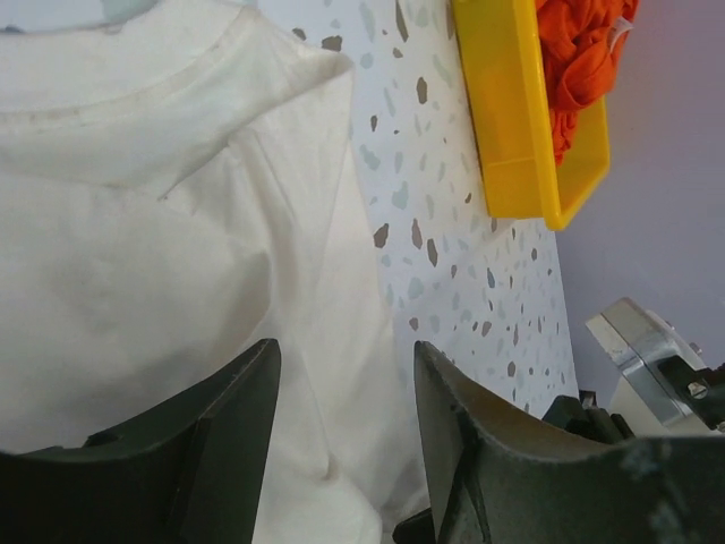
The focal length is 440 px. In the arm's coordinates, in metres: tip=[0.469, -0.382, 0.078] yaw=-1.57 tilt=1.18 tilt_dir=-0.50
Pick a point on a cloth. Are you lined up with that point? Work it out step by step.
Cloth: at (185, 223)
Where the gripper would land if it went straight down: (241, 342)
Error right in the image ~ -0.029 m
Error up in the image ~ 0.046 m
Image right, in the arm's axes = (cos(yaw), sin(yaw)) = (cos(-1.57), sin(-1.57)) = (0.001, -1.000)
Image up, in the arm's axes = (-sin(yaw), cos(yaw)) = (1.000, 0.001)
Move = error right * image right + error up * image up = -0.029 * (0.001, -1.000) + 0.046 * (1.000, 0.001) = (0.046, 0.029) m
Goal = tip + move = (0.469, -0.382) + (0.046, 0.029) = (0.515, -0.353) m
Distance to move = sqrt(0.046**2 + 0.029**2) = 0.054 m
Lined up (within 0.02 m)? 0.054 >= 0.02, so no
